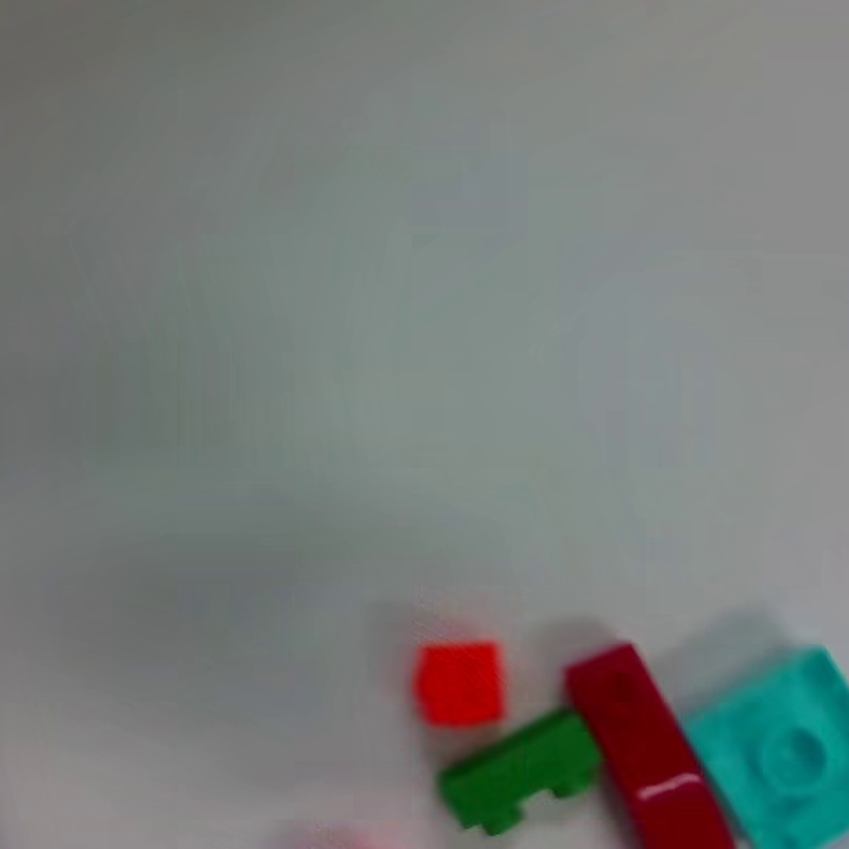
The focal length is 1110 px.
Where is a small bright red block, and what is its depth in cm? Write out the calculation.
Pixel: (460, 685)
Edge pixels: (414, 684), (504, 684)
Apparent size = 504 − 414 = 90 px
True size ≈ 1.8 cm
Depth = focal length × true size ÷ apparent size = 1110 × 1.8 ÷ 90 = 22.2 cm
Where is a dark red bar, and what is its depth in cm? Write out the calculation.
Pixel: (654, 769)
Edge pixels: (619, 790), (692, 755)
Apparent size = √((692 − 619)² + (790 − 755)²) = 81 px
True size ≈ 1.5 cm
Depth = focal length × true size ÷ apparent size = 1110 × 1.5 ÷ 81 = 20.6 cm
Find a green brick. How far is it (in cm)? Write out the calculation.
Pixel: (553, 754)
Edge pixels: (453, 810), (591, 739)
Apparent size = √((591 − 453)² + (810 − 739)²) = 155 px
True size ≈ 3.0 cm
Depth = focal length × true size ÷ apparent size = 1110 × 3.0 ÷ 155 = 21.5 cm
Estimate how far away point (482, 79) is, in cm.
24.0
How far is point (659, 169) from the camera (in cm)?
23.5
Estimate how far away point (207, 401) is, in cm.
24.3
